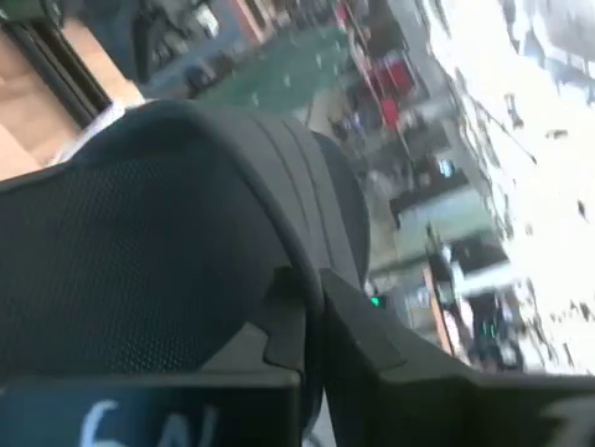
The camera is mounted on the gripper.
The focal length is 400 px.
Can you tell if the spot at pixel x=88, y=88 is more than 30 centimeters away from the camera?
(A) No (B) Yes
(B)
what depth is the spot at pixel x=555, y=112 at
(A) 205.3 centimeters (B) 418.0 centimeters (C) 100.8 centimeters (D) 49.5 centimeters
(B)
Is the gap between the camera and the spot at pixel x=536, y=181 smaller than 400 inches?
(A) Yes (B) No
(A)
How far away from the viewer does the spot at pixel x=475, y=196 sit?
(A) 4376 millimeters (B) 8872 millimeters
(A)
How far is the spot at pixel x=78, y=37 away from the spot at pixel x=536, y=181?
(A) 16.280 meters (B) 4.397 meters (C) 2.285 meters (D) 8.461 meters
(B)
